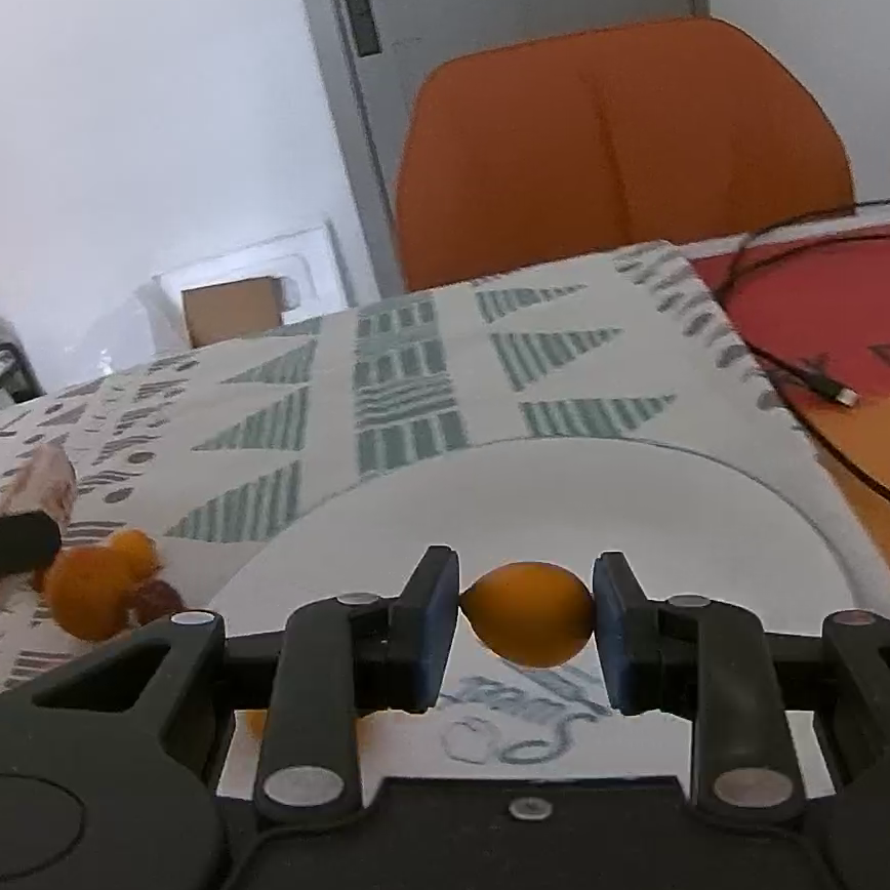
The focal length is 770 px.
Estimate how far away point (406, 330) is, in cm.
50.9
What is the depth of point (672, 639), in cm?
9.6
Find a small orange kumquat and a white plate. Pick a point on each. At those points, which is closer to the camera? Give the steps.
Small orange kumquat: pixel (529, 613), depth ≈ 12.0 cm
White plate: pixel (611, 495), depth ≈ 27.2 cm
Compare the depths: 12.0 < 27.2
Closer to the camera: small orange kumquat
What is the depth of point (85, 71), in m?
1.470
